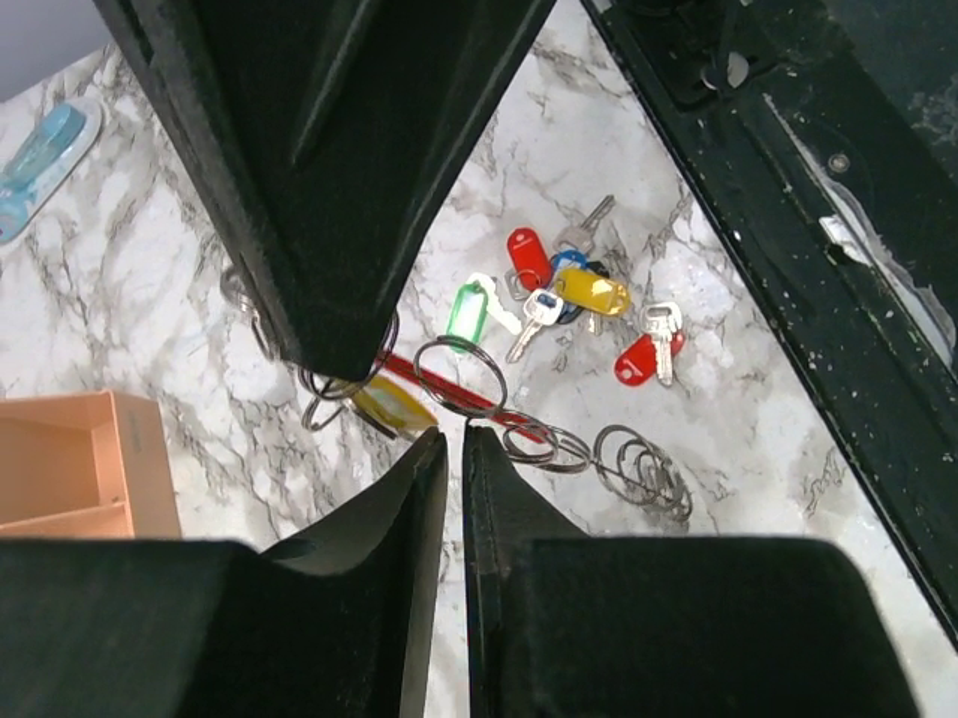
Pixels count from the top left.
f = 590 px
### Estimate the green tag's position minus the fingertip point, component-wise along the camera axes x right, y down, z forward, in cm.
(-0.4, -5.2, 24.7)

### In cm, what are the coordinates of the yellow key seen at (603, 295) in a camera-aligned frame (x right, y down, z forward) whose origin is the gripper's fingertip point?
(8.2, -6.4, 22.1)

